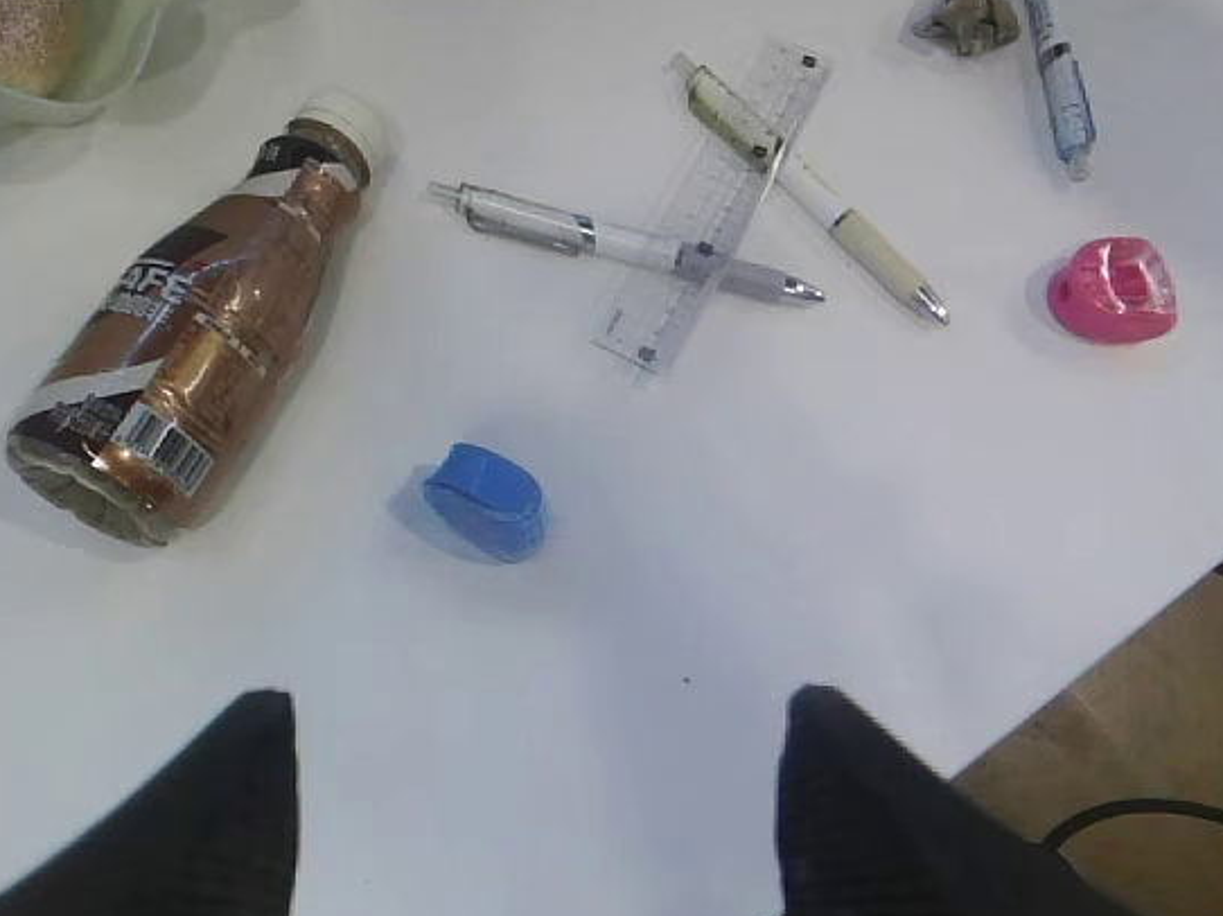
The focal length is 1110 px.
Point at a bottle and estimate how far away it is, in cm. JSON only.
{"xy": [134, 432], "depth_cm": 30.8}
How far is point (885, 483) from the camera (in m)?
0.383
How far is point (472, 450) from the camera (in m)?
0.343
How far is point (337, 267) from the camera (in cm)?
39.9
